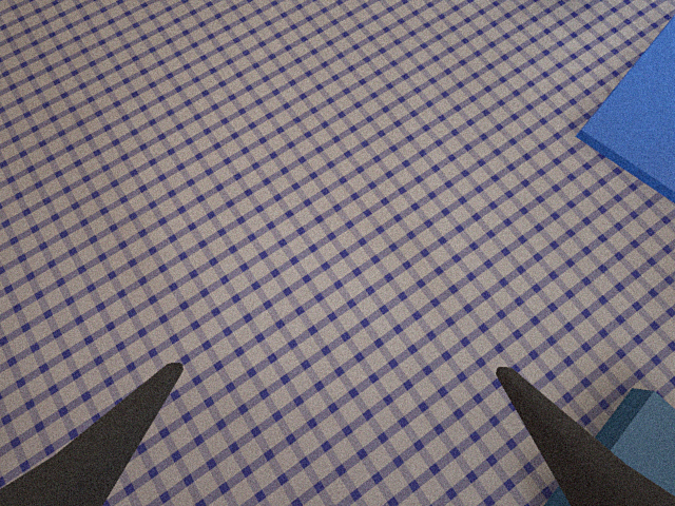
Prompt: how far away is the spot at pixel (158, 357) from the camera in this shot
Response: approx. 13.7 cm

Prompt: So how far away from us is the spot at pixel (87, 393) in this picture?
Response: approx. 13.3 cm

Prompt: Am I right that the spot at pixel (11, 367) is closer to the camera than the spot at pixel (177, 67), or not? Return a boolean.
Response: true

